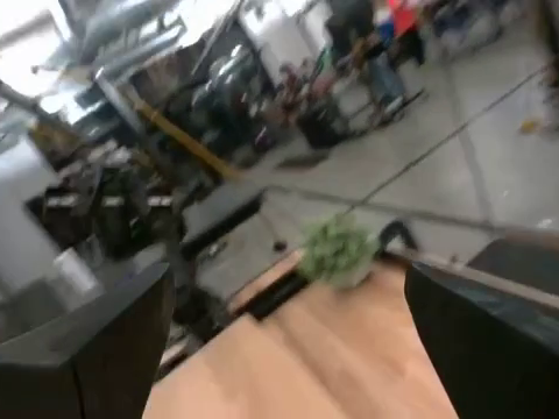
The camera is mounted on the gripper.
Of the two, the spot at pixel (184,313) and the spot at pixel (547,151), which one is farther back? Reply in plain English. The spot at pixel (547,151) is further.
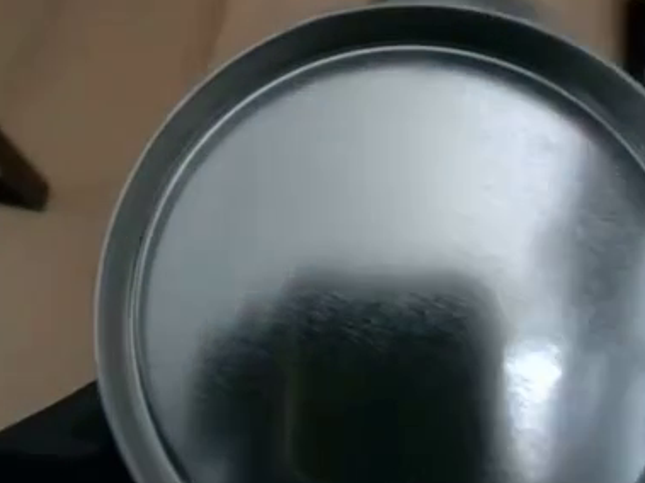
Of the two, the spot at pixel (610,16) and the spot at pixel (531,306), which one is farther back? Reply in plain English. The spot at pixel (610,16) is further.
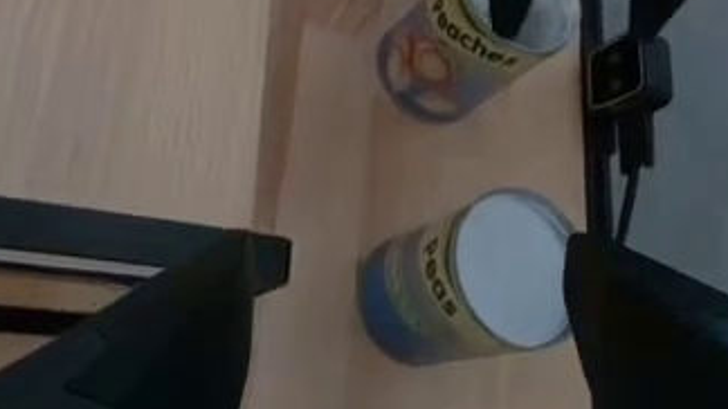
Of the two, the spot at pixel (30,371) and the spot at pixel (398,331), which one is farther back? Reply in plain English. The spot at pixel (398,331) is further.
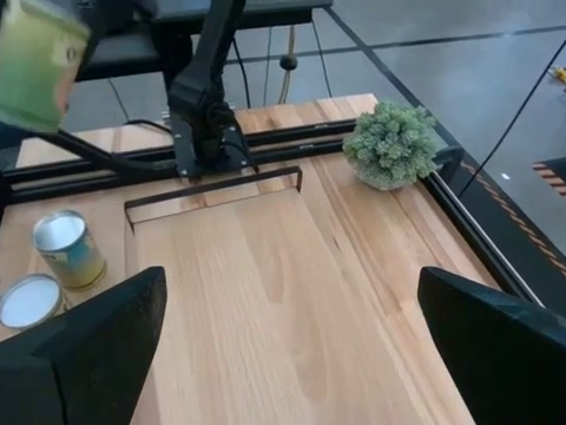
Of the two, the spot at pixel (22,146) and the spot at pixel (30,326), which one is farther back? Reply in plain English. The spot at pixel (22,146) is further.
